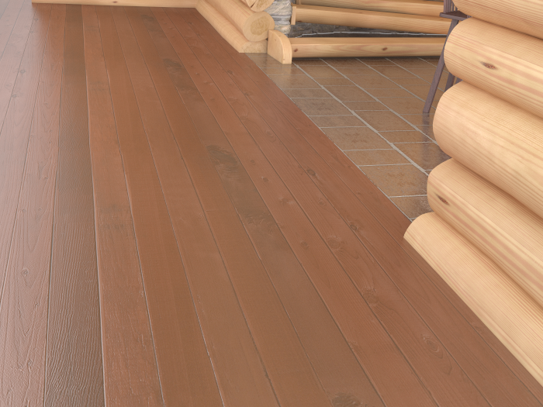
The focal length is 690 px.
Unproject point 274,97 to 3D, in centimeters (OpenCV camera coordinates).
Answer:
(2, -94, 607)

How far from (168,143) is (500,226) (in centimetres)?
255

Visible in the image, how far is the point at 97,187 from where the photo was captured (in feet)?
13.3

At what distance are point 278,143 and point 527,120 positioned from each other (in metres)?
2.36

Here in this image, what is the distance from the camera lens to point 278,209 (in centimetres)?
393

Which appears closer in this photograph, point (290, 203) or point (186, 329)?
point (186, 329)

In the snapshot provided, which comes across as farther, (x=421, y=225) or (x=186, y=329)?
(x=421, y=225)

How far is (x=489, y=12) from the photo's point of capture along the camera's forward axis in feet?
9.95

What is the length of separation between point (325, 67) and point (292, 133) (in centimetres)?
233

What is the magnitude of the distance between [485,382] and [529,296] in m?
0.48

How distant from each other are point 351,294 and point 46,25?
6.58 metres

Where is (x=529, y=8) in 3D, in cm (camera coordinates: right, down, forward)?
(101, -77, 266)

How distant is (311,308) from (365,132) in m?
2.58

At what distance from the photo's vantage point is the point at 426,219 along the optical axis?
3633 mm

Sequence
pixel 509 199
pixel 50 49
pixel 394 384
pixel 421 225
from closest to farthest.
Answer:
pixel 394 384, pixel 509 199, pixel 421 225, pixel 50 49

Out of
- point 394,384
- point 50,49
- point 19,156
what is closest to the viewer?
point 394,384

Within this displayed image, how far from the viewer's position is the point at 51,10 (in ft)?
30.5

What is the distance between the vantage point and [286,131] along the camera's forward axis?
5.22 m

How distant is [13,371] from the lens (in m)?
2.53

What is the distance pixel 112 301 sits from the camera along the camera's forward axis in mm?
2974

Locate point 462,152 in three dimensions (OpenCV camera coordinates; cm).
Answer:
(90, -24, 323)

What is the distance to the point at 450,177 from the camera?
136 inches
